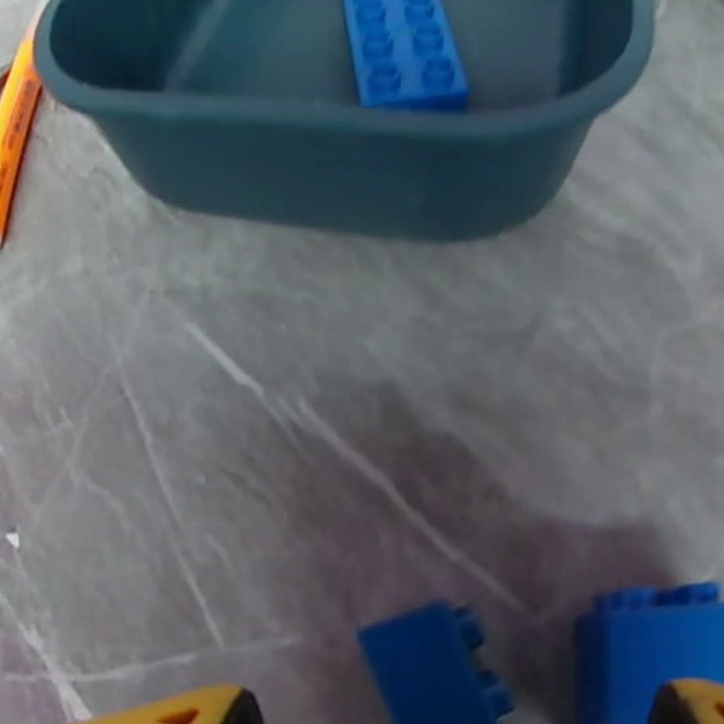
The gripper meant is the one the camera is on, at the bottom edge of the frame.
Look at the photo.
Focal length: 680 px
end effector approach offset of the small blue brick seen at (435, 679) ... 0.024 metres
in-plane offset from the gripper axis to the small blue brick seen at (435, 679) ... 0.007 metres left, 0.023 metres down
